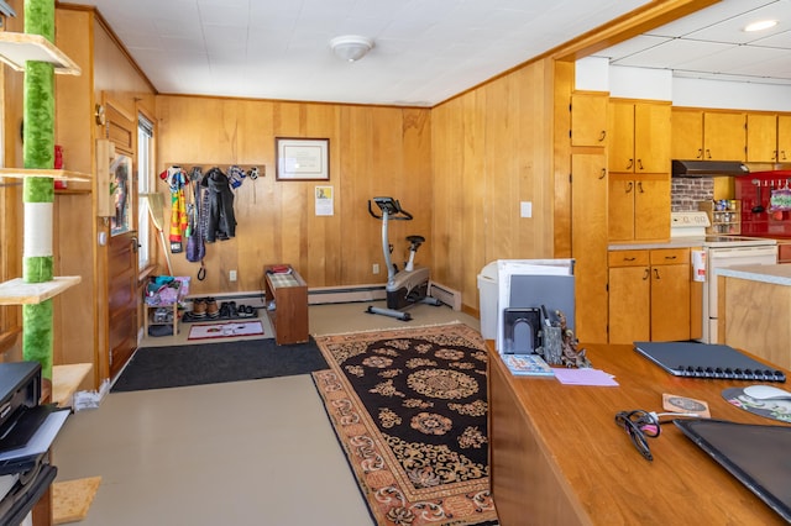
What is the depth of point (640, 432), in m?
1.317
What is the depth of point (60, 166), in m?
3.068
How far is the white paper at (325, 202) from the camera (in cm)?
690.6
